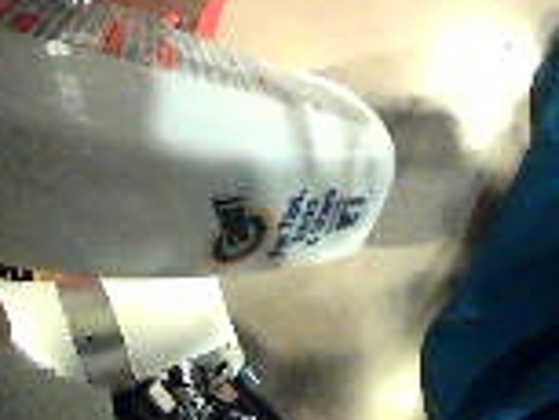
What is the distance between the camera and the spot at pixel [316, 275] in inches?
Roughly 5.7 in.
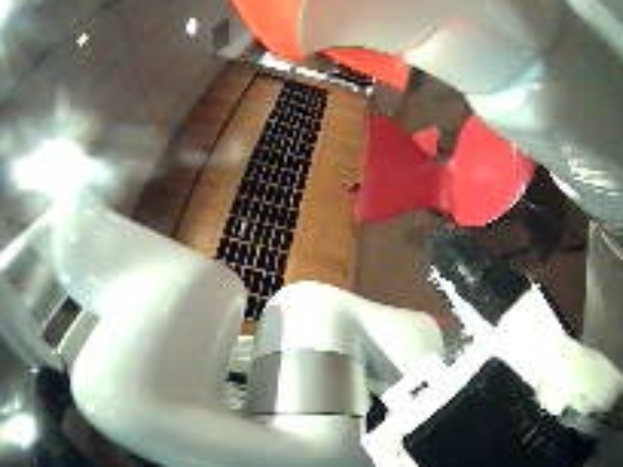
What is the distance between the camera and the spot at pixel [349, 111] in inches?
Roughly 150.3 in.
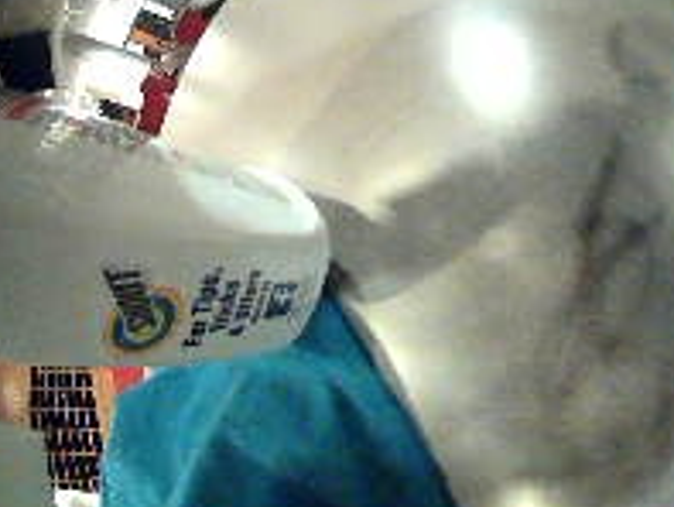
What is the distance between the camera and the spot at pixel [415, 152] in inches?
Roughly 3.9 in.
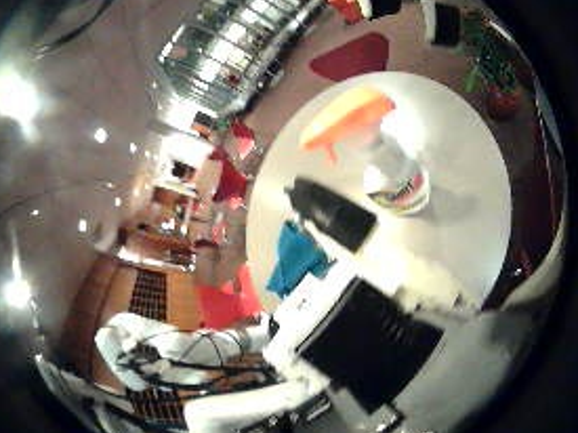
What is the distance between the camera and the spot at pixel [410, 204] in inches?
Roughly 9.9 in.
